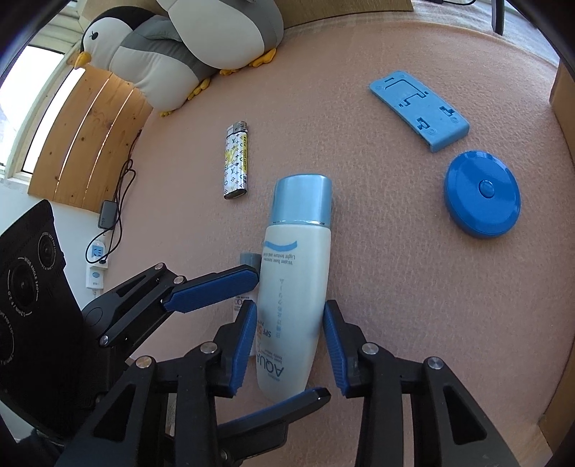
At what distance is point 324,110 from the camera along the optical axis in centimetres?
15.1

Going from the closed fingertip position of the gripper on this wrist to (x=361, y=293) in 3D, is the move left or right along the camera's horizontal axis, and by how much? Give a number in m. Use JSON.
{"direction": "right", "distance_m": 0.041}

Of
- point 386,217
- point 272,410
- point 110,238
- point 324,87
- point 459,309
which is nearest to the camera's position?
point 272,410

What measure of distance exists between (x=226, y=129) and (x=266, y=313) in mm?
200

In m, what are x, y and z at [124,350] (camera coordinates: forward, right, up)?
(0.088, -0.091, -0.056)

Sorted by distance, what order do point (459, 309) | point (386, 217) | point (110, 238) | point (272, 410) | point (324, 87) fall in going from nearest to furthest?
1. point (272, 410)
2. point (459, 309)
3. point (386, 217)
4. point (324, 87)
5. point (110, 238)

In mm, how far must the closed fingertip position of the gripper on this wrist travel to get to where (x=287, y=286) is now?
26

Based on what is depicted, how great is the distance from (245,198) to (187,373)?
14.3cm

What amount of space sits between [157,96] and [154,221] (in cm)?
22.7

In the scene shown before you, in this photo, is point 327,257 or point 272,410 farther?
point 327,257

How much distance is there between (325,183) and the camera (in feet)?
0.374

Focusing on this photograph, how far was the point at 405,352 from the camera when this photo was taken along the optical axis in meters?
0.102

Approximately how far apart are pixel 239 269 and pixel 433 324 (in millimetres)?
114

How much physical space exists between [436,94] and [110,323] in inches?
9.98

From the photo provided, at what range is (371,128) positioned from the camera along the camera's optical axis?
0.129m

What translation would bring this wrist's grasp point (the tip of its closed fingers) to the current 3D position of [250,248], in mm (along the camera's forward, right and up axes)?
(38, -30, 37)

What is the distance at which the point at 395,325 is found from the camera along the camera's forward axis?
0.353 ft

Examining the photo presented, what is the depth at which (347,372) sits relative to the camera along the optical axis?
6.7 centimetres

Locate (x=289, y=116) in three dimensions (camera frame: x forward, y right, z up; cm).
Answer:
(16.8, 0.0, 11.5)

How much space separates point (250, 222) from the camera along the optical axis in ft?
0.561

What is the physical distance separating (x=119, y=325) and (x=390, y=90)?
231 mm

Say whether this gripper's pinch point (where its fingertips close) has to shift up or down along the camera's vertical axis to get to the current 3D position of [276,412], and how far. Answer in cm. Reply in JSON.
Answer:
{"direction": "down", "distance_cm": 2.0}

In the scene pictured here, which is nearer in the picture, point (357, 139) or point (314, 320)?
point (314, 320)

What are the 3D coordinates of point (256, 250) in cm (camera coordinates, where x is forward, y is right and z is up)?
(16.4, -2.4, -0.1)

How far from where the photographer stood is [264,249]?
12.2 cm

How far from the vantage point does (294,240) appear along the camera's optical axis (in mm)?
110

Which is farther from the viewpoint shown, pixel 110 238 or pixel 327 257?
pixel 110 238
